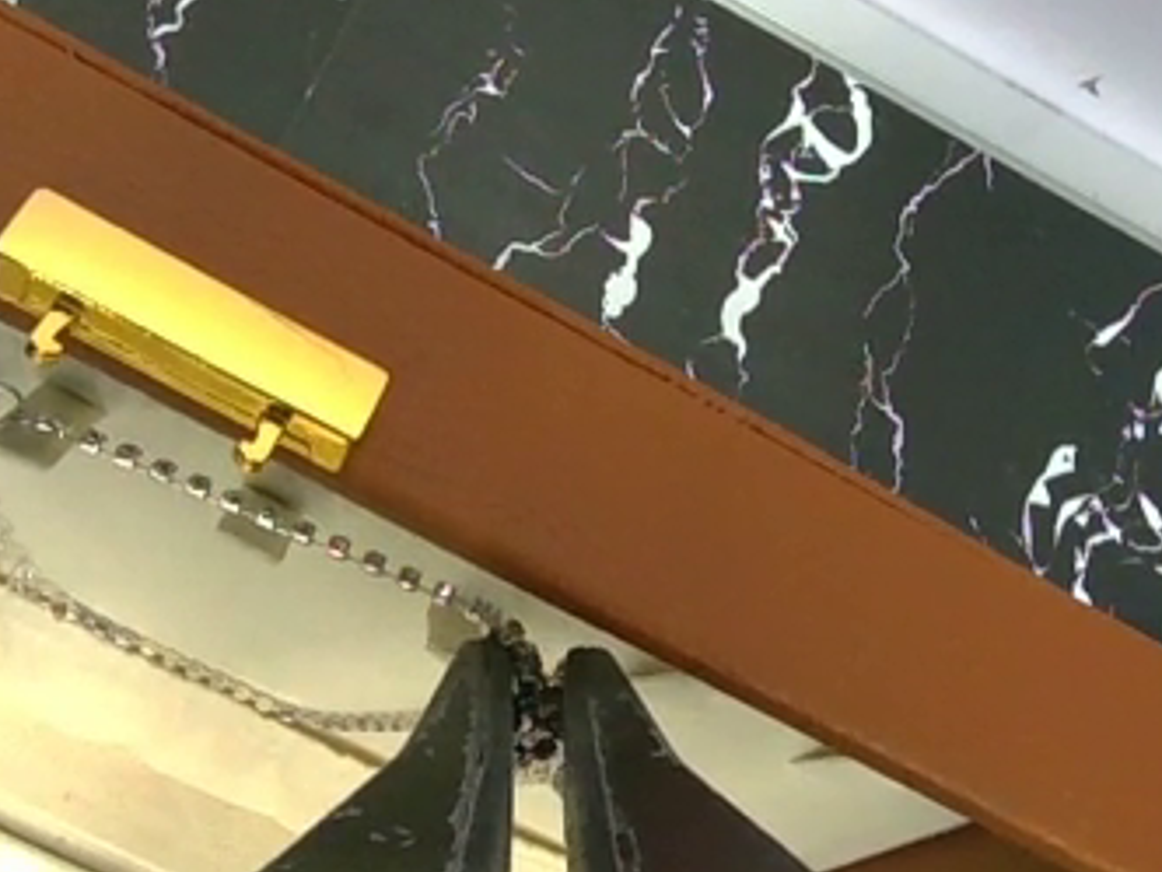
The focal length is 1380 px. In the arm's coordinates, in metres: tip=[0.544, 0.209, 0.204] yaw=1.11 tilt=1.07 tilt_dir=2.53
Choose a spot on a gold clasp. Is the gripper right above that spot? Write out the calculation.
Gold clasp: at (103, 288)
Going straight down, the gripper lands at: (540, 673)
Offset right in the image: about -0.045 m
Offset up in the image: about 0.029 m
Image right, in the arm's axes = (cos(yaw), sin(yaw)) = (cos(1.11), sin(1.11)) = (0.445, 0.896)
Image up, in the arm's axes = (-sin(yaw), cos(yaw)) = (-0.896, 0.445)
Move = offset right * image right + offset up * image up = -0.045 * (0.445, 0.896) + 0.029 * (-0.896, 0.445) = (-0.046, -0.027) m
New position = tip + move = (0.544, 0.209) + (-0.046, -0.027) = (0.498, 0.182) m
Length of the move = sqrt((-0.046)^2 + (-0.027)^2) = 0.053 m
Lined up (within 0.02 m)? 0.053 >= 0.02, so no
